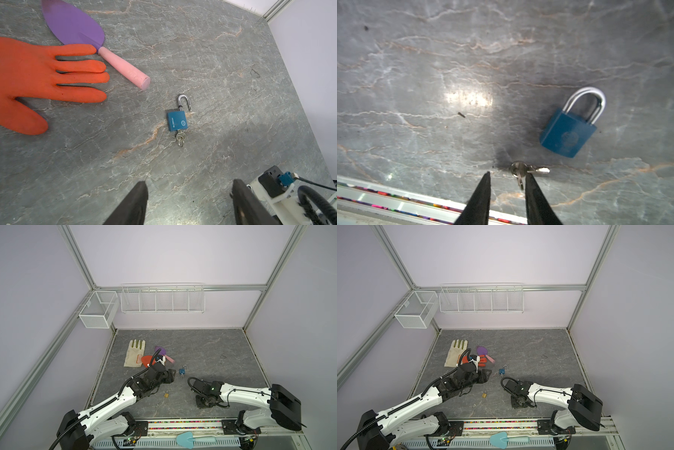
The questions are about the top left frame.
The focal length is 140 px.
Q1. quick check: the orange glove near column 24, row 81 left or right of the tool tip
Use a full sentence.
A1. In the photo, the orange glove near column 24, row 81 is found to the left of the gripper.

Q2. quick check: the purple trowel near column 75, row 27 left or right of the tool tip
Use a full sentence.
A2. In the photo, the purple trowel near column 75, row 27 is found to the left of the gripper.

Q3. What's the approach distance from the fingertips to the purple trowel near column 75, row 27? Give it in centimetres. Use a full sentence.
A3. To be level with the purple trowel near column 75, row 27, the gripper must still advance 22.2 centimetres.

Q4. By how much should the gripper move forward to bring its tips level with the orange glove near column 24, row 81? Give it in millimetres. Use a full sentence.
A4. The axial distance from the jaws to the orange glove near column 24, row 81 is 122 millimetres.

